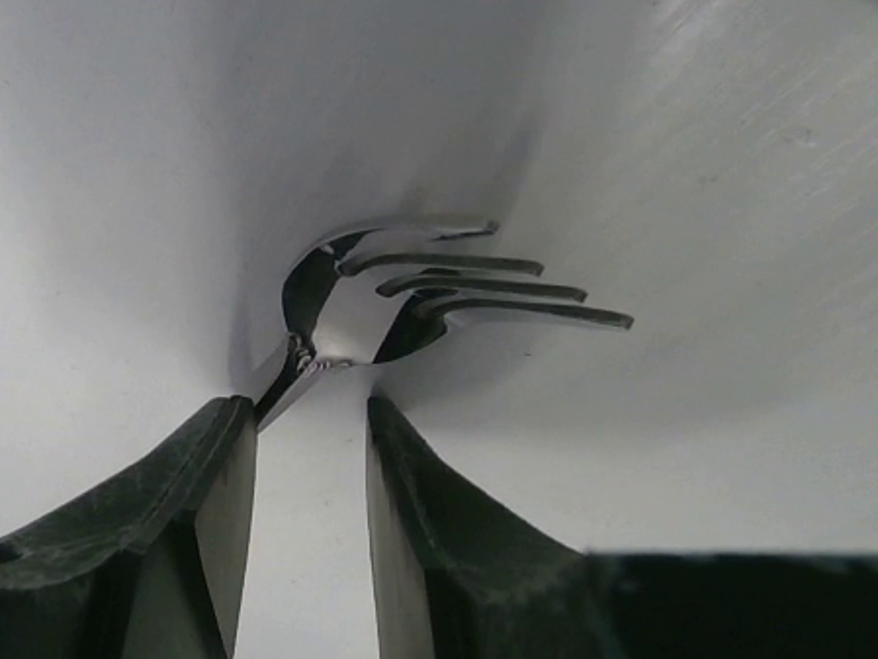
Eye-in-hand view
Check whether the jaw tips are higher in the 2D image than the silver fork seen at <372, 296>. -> No
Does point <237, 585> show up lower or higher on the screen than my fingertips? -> Lower
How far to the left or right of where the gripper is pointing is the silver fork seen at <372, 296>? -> Right 11 mm
